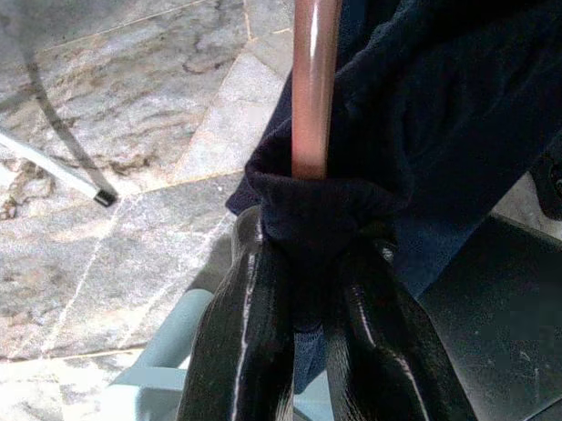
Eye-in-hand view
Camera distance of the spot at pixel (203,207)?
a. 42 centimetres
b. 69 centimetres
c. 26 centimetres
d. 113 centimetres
b
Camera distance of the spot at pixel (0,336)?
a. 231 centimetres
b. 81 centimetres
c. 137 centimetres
b
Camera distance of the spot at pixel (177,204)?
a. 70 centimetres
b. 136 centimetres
a
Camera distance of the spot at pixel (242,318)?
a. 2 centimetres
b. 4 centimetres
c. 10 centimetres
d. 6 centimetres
d
